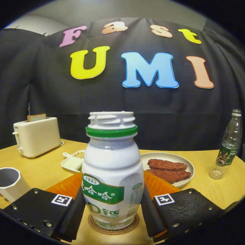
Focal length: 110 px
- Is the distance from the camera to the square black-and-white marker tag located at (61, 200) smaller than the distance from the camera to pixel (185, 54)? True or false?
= True.
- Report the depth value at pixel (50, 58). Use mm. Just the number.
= 688
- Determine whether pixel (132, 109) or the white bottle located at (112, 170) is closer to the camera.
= white bottle located at (112, 170)
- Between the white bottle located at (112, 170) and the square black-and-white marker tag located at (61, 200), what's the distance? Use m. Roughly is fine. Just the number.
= 0.05
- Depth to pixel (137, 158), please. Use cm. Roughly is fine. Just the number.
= 8
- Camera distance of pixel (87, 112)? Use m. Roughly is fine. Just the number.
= 0.67
